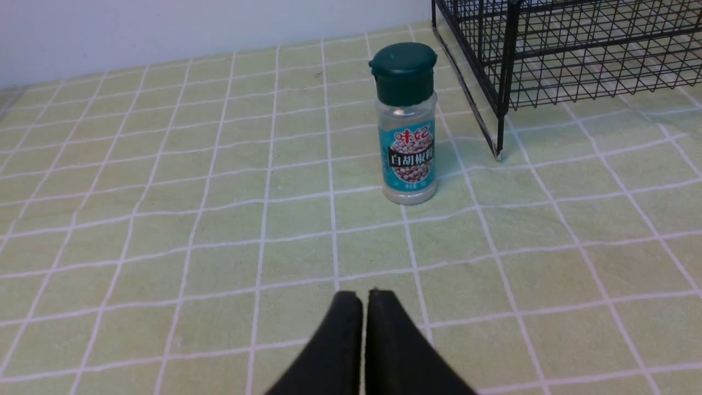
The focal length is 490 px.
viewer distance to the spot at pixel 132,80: 528 mm
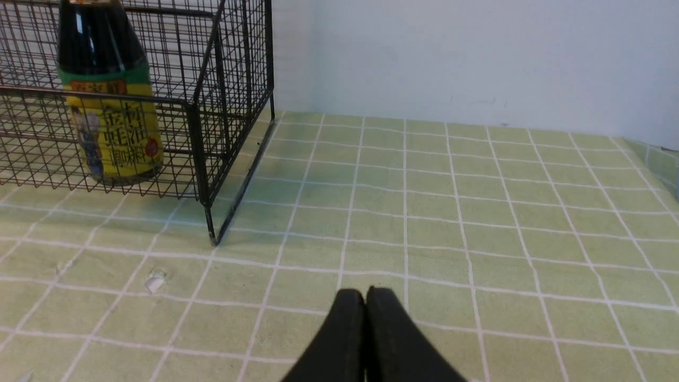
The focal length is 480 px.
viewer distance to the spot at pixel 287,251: 378 mm
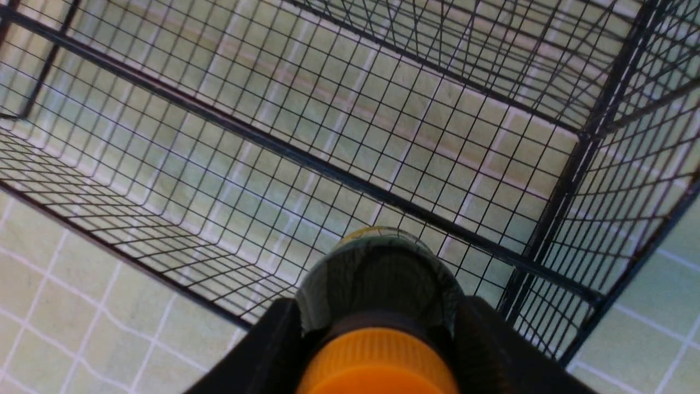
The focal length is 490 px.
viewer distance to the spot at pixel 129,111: 342 mm
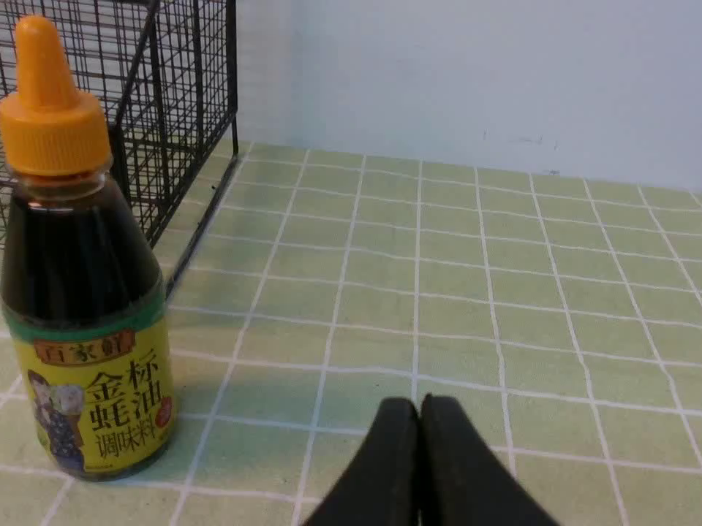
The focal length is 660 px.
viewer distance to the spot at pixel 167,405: 298 mm
